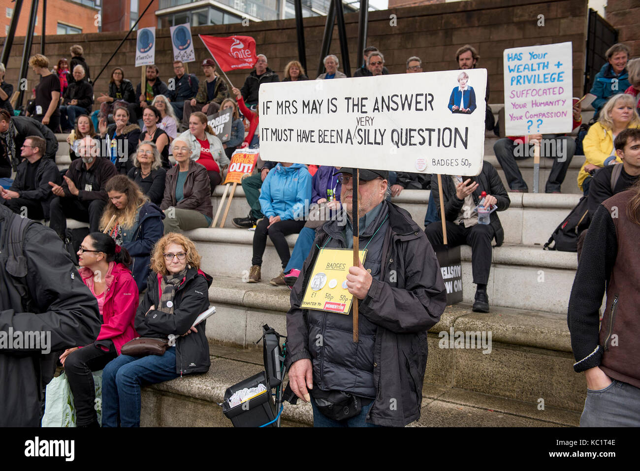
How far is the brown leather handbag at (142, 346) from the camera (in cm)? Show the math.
Edges: (121, 346), (169, 346)
Real size ≈ 36.3 cm
Size in the image = 169 − 121 = 48 px
Focal length ≈ 580 px
Depth = focal length × real size ÷ size in the image = 580 × 36.3 ÷ 48 = 438.6 cm
